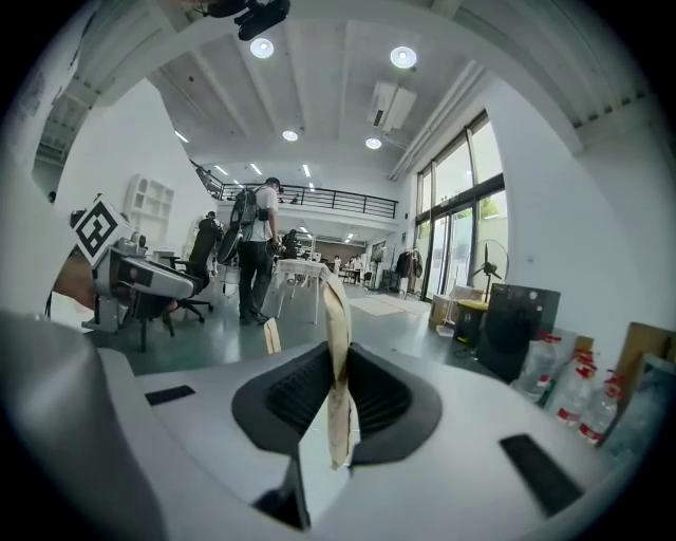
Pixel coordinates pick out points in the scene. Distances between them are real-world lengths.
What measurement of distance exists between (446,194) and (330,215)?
3855mm

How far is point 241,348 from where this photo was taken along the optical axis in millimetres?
1118

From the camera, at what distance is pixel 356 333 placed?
1781 mm

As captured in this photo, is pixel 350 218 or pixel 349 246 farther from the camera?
pixel 349 246

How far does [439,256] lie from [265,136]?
25.300ft

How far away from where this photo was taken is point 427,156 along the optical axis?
12.894 feet

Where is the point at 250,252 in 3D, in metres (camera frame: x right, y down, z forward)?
(-1.018, -0.178, 1.668)

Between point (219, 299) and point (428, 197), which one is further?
point (428, 197)

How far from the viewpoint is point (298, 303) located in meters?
2.64

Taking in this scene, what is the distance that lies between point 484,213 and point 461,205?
26.21 inches

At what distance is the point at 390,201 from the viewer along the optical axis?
594.3 cm

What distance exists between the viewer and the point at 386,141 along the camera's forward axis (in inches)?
185.21

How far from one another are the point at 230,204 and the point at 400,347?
24.228 feet

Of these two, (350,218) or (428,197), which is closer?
(428,197)

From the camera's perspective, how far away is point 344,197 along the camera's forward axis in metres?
5.91

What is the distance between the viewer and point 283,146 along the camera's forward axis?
5.38m

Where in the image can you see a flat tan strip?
(335, 317)

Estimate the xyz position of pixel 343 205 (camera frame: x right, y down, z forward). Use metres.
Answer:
(0.124, -2.392, 5.899)
